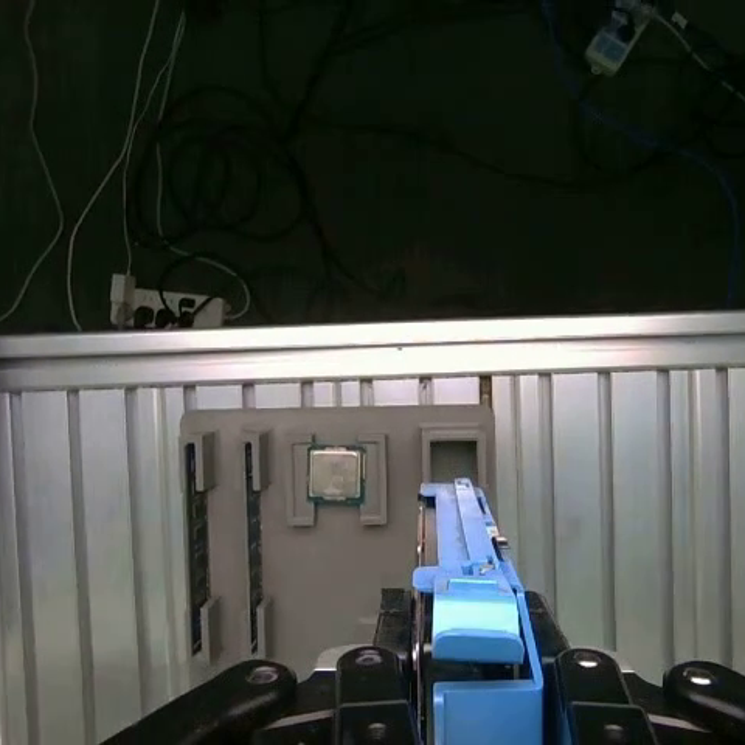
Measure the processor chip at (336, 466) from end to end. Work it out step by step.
True span ≈ 3.5 cm
Edges: (336, 447), (336, 502)
Span in the image = 502 - 447 = 55 px
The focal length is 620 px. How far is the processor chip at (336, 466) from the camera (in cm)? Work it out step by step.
Depth = focal length × true span / span in the image = 620 × 3.5 / 55 = 39.5 cm
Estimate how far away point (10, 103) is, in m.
1.259
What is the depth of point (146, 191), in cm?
125.1
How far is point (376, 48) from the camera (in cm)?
123.1
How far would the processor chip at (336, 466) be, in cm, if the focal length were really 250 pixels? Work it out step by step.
Depth = focal length × true span / span in the image = 250 × 3.5 / 55 = 15.9 cm
